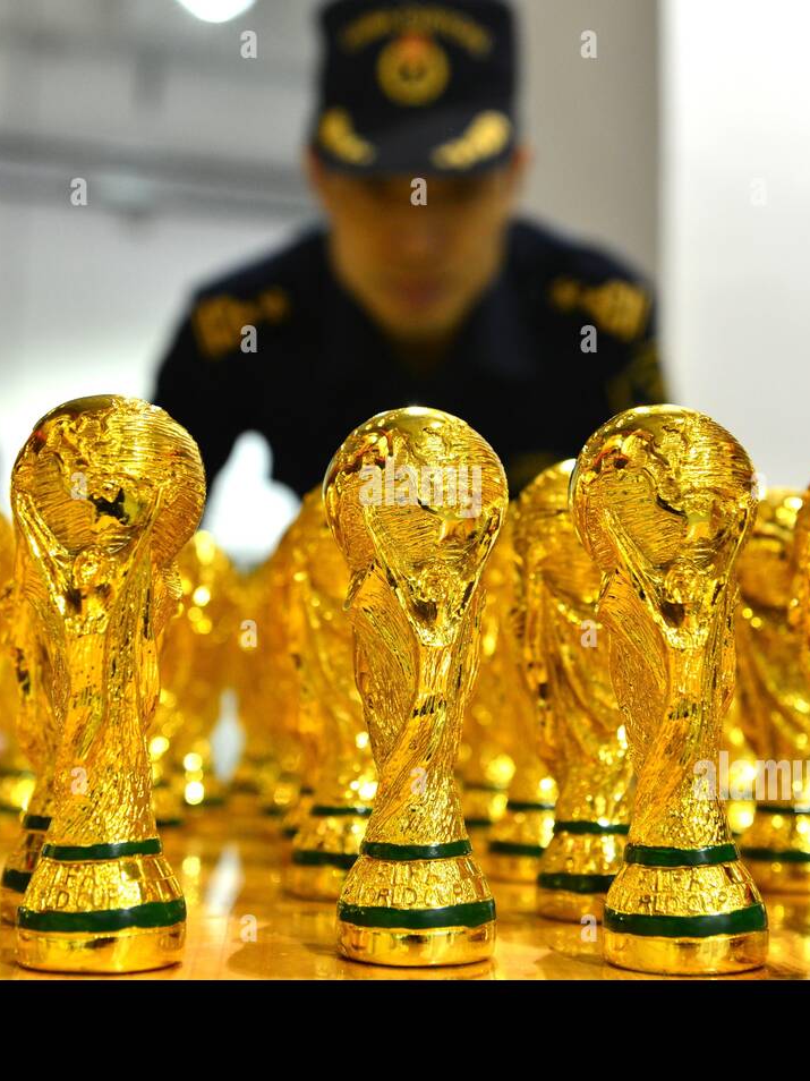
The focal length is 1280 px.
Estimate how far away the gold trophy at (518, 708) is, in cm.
84.1
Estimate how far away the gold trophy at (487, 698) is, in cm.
94.3
